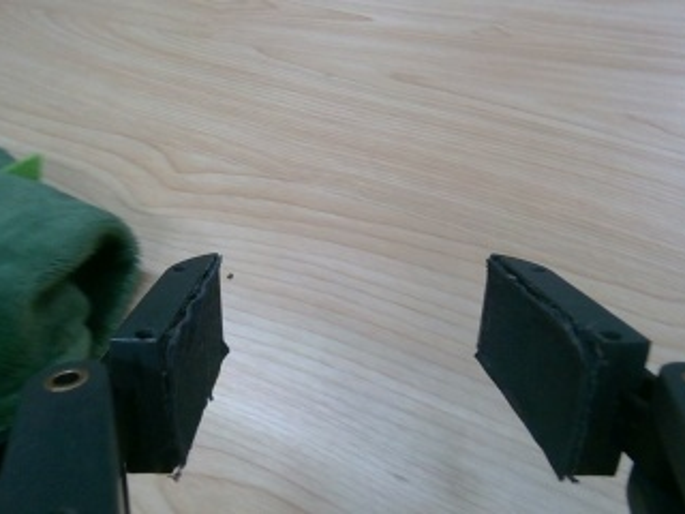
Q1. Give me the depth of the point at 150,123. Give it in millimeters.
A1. Maybe 250 millimeters.

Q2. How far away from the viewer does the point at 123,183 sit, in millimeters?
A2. 223 millimeters from the camera.

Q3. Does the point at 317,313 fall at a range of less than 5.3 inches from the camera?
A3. no

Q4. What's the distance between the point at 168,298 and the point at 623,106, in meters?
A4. 0.234 meters

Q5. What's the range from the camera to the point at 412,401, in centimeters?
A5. Roughly 15.1 centimeters from the viewpoint.

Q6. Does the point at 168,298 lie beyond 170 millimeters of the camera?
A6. no

